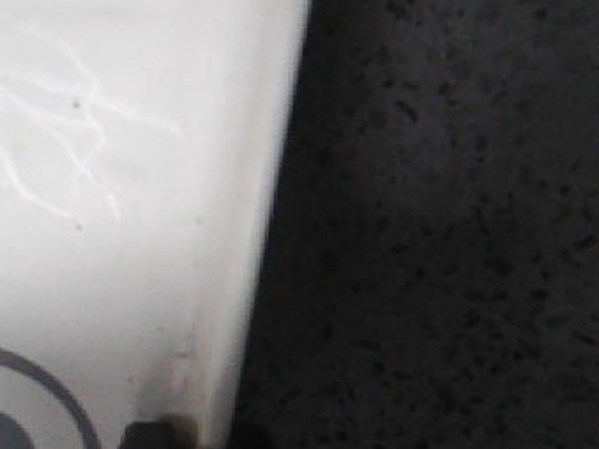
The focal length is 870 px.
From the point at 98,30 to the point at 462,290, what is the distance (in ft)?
0.21

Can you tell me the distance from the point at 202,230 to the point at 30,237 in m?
0.03

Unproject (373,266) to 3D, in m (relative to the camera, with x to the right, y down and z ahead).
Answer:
(0.011, 0.006, 0.131)

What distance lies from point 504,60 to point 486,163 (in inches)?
0.55

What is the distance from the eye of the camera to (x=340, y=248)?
0.13m

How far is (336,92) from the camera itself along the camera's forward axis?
0.12m

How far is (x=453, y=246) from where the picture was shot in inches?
5.13

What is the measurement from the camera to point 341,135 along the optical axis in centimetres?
12.7

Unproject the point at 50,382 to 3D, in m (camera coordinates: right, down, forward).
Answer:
(-0.038, 0.024, 0.130)

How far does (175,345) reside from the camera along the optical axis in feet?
0.42

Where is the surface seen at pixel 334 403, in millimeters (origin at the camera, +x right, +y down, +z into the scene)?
(5, 28, 137)

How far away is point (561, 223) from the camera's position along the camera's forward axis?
0.13 m

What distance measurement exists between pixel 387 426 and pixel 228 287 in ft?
0.12

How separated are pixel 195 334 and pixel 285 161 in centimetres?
2.9

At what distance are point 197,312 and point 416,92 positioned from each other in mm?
44

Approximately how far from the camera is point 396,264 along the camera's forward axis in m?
0.13

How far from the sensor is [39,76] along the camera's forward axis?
122 mm

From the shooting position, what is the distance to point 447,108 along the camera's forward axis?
4.95 inches
